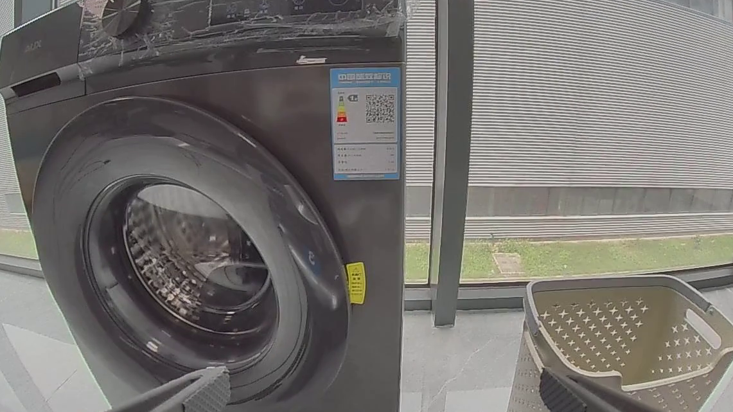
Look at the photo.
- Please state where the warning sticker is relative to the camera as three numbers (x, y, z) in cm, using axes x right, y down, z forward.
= (-1.2, -9.3, 31.4)
